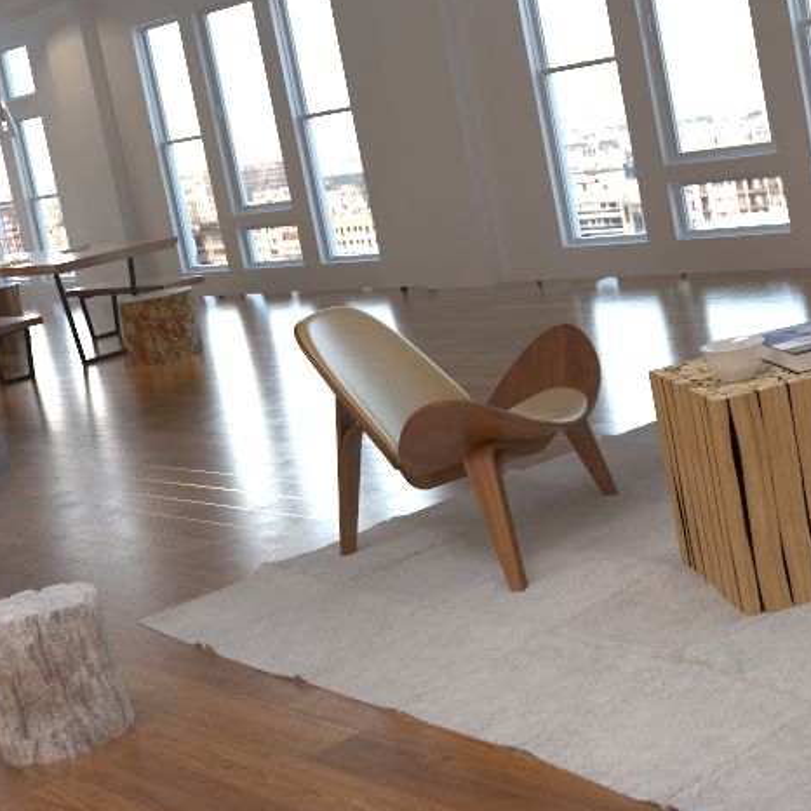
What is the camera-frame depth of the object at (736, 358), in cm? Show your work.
Opposite edges: (701, 352), (761, 352)
True size across the view ≈ 14.1 cm
Size in pixels = 761 - 701 = 60 px
Focal length ≈ 1540 px
Depth = focal length * true size / size in pixels = 1540 * 14.1 / 60 = 361.9 cm
